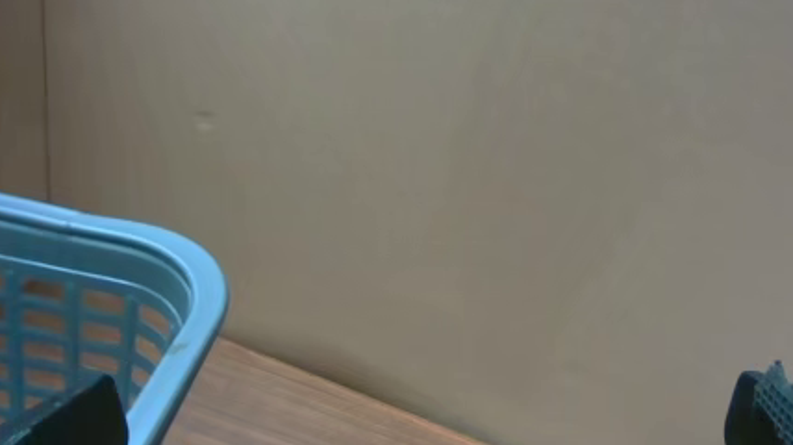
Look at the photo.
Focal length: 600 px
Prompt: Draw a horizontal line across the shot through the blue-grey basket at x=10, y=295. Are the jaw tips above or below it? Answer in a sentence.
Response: The jaw tips appear below the blue-grey basket at x=10, y=295 in the shot.

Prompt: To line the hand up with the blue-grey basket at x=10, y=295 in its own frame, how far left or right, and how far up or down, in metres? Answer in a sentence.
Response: Aligning the claw with the blue-grey basket at x=10, y=295 in the tool frame takes 0.249 metres to the left and 0.138 metres down.

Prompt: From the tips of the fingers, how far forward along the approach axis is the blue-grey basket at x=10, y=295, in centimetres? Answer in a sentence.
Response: The blue-grey basket at x=10, y=295 lies ahead of the gripper tips, along the gripper axis, by 22.0 centimetres.

